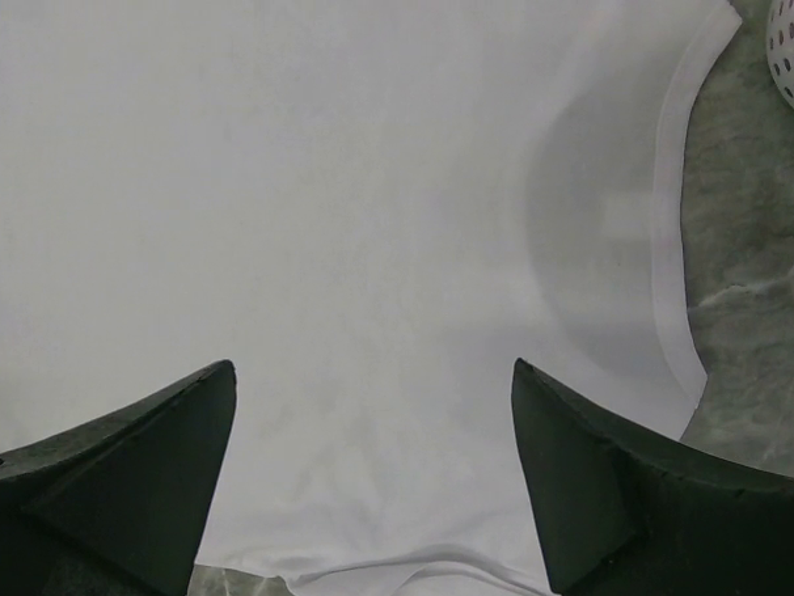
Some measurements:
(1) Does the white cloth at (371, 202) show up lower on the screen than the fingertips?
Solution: No.
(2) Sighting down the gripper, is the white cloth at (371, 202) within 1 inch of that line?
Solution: No
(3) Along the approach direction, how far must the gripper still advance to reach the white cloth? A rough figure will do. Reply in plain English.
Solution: Ignoring sideways offset, the white cloth is ahead of the fingertips along the approach axis by 6 inches.
